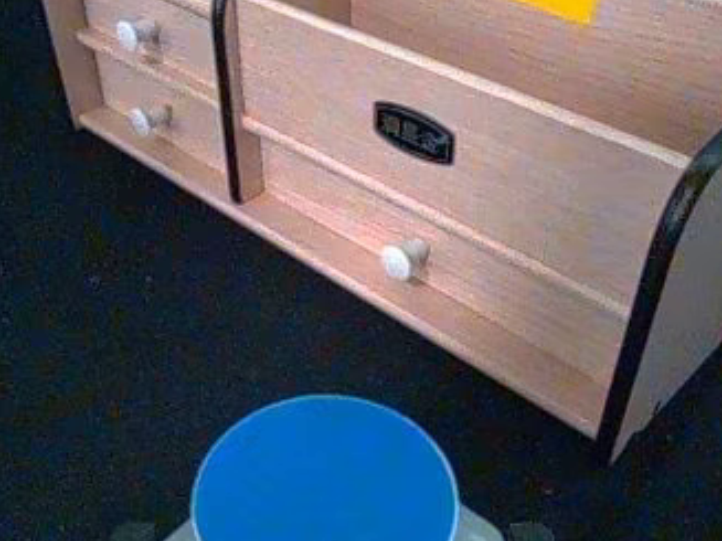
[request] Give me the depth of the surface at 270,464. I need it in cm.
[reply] I'd say 18 centimetres.
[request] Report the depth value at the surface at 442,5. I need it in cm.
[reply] I'd say 30 centimetres.
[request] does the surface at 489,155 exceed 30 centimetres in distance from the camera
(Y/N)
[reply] N
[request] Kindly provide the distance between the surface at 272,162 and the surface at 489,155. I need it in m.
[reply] It comes to 0.10 metres.
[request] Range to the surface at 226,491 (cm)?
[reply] Somewhere near 17 centimetres.
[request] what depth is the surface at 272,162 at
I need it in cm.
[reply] That's 32 centimetres.
